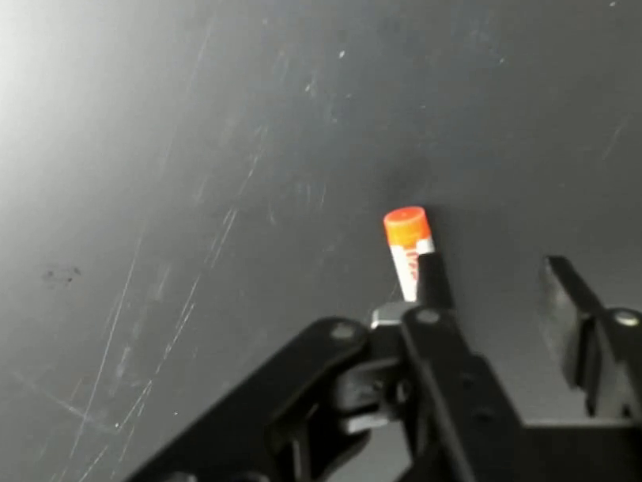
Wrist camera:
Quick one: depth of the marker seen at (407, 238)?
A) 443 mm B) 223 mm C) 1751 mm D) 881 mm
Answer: B)
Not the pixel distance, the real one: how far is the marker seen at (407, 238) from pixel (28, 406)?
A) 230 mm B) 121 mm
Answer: A)
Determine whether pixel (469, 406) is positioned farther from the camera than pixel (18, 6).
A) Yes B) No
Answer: B)
